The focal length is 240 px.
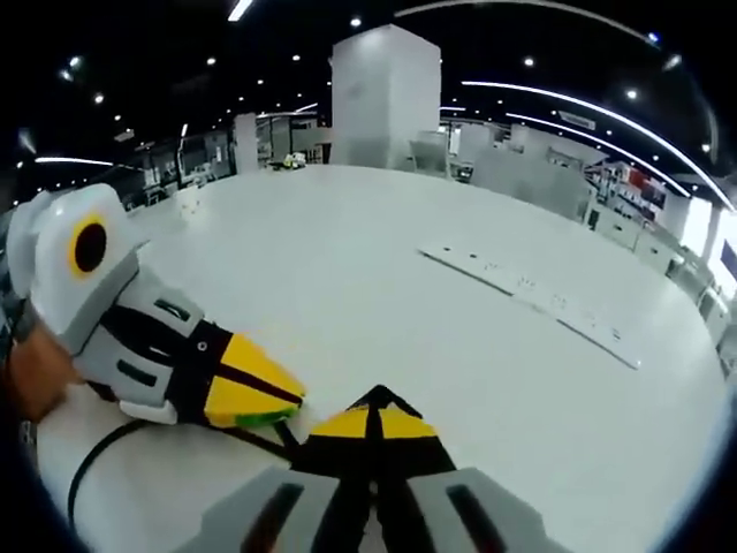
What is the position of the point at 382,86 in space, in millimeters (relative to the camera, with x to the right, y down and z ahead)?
(130, -2240, 1922)

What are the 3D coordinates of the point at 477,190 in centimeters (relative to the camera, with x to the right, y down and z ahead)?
(35.8, -34.5, 70.8)

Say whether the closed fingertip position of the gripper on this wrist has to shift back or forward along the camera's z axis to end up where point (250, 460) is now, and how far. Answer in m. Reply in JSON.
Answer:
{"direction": "back", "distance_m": 0.031}

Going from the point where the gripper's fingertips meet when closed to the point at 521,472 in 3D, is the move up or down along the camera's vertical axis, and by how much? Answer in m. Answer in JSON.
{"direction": "down", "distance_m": 0.043}

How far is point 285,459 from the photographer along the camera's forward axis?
0.100 meters

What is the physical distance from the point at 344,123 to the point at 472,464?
3266 millimetres

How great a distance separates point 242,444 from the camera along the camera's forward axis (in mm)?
103

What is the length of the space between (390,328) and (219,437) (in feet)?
0.473

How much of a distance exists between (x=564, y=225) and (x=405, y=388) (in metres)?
0.663

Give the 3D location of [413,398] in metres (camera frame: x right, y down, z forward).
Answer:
(0.026, 0.063, 0.135)

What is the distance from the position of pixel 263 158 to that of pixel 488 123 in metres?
6.149

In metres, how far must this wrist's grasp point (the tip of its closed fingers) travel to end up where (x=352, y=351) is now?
0.047

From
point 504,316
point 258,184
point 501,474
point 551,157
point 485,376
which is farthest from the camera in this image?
point 551,157

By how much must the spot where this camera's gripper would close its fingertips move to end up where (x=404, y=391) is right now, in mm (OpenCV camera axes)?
(9, 5, 12)

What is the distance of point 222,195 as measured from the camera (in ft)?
2.324

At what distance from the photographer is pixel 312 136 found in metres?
5.139

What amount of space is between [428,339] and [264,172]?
1.455 metres

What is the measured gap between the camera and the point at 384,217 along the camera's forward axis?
0.406 metres

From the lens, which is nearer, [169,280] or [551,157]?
[169,280]

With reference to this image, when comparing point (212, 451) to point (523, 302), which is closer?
point (212, 451)

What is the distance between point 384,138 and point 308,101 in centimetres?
439.2

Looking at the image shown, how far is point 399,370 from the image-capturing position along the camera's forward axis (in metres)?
0.153

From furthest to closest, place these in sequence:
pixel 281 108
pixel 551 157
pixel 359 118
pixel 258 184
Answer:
pixel 281 108, pixel 551 157, pixel 359 118, pixel 258 184

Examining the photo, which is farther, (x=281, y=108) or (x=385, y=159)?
(x=281, y=108)

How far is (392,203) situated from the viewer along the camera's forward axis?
0.486 meters

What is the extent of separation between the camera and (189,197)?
43.4 centimetres

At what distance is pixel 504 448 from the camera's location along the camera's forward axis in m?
0.101
